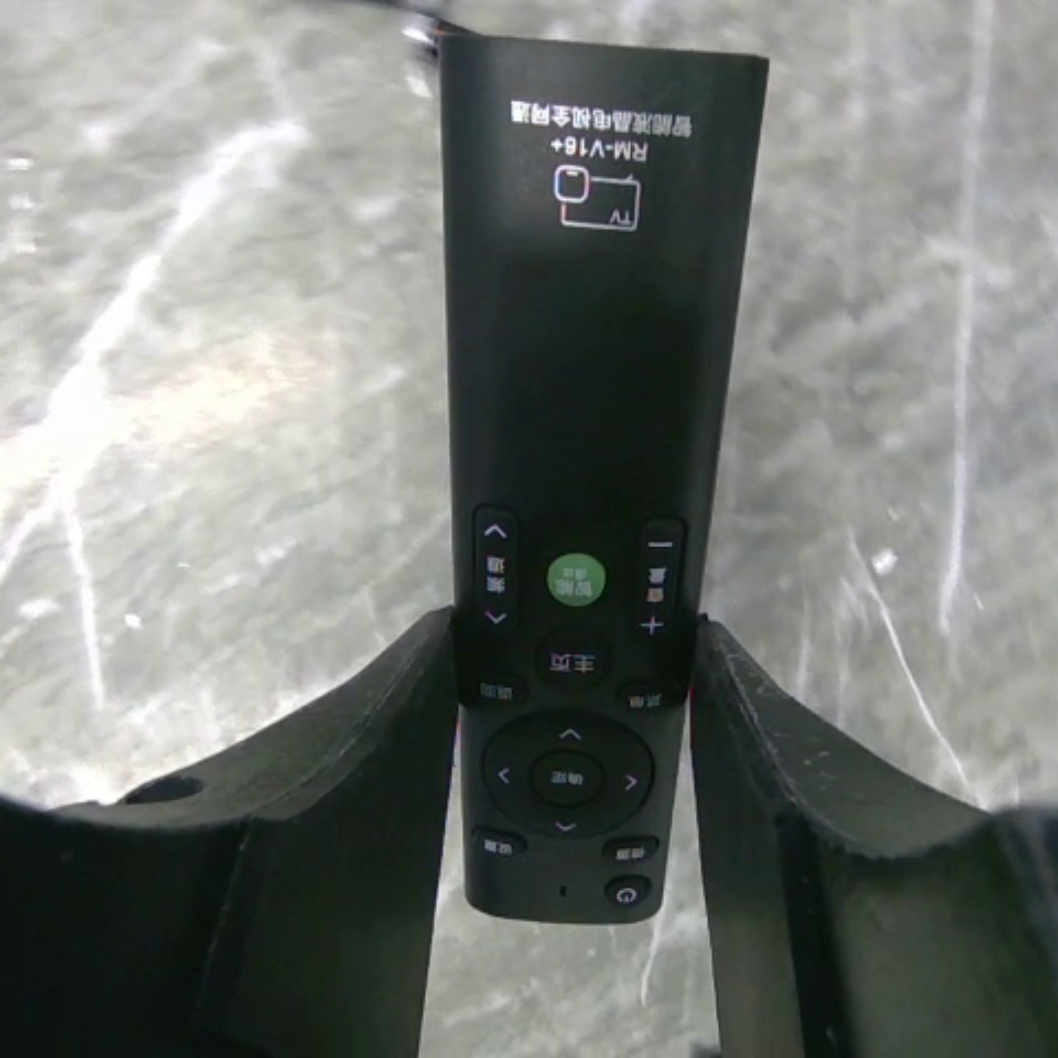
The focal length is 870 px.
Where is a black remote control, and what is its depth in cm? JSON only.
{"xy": [598, 164], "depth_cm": 10.7}
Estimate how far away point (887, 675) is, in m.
0.281
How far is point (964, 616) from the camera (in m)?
0.285
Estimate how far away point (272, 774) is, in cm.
8.0
